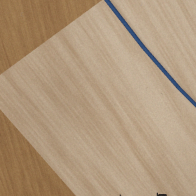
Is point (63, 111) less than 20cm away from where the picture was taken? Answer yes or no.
No
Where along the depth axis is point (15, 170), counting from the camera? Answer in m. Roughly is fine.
Around 0.34m
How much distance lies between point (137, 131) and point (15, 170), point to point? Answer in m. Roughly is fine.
Around 0.15m
